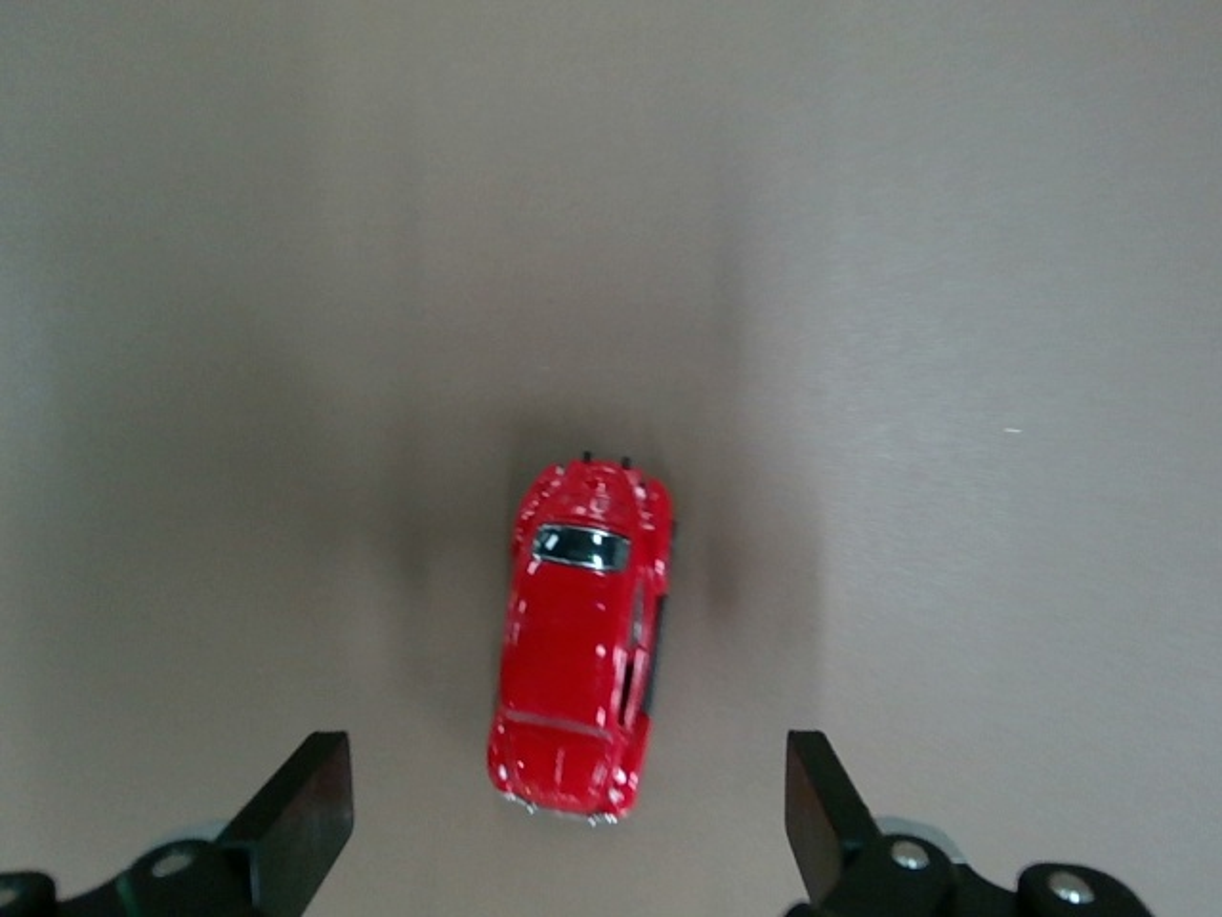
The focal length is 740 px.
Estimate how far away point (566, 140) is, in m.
0.186
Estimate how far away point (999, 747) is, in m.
0.186
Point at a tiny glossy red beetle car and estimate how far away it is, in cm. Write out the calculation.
Position in the image: (596, 524)
Opposite edges: (559, 812), (602, 461)
Size in the image = √((602 − 559)² + (812 − 461)²) = 354 px
Physical size ≈ 7.9 cm
Depth = focal length × physical size / size in the image = 740 × 7.9 / 354 = 16.5 cm
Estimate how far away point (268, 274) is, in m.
0.209
